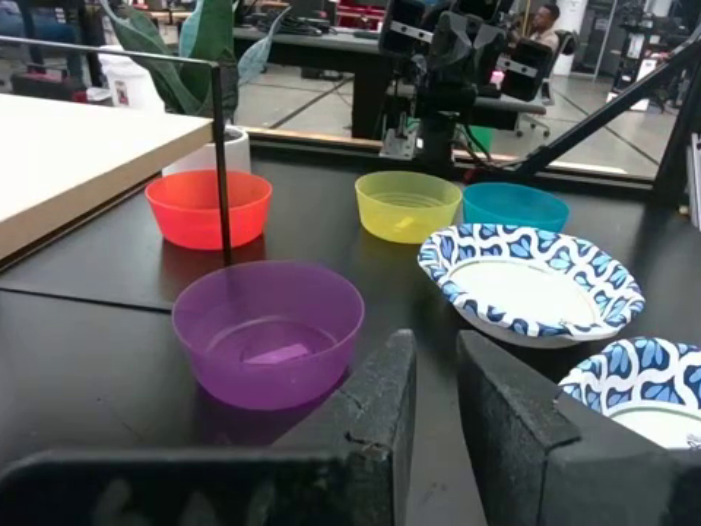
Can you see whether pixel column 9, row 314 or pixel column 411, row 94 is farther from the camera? Of pixel column 9, row 314 and pixel column 411, row 94, the camera is farther from pixel column 411, row 94.
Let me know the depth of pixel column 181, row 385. The range from the camera to pixel column 181, row 385 is 300 millimetres.
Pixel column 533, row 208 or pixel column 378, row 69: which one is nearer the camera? Between pixel column 533, row 208 and pixel column 378, row 69, the one more in the foreground is pixel column 533, row 208.
